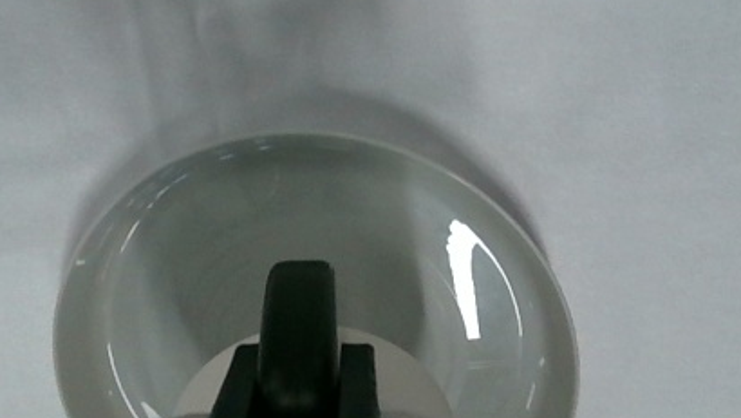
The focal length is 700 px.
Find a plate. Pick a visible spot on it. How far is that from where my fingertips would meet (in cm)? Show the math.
Where the fingertips would meet: pixel (303, 382), depth ≈ 16.4 cm
Plate: pixel (443, 279), depth ≈ 24.0 cm
Ahead = object depth − fingertip depth = 24.0 − 16.4 = 7.6 cm
Right of the fingertips ≈ 4.3 cm
Down from the fingertips ≈ -0.8 cm
Straight-line distance = √(ahead² + right² + down²) = √(7.6² + 4.3² + (-0.8)²) = 8.8 cm
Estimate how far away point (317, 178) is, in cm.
23.3
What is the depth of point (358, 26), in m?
0.222
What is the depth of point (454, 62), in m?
0.222
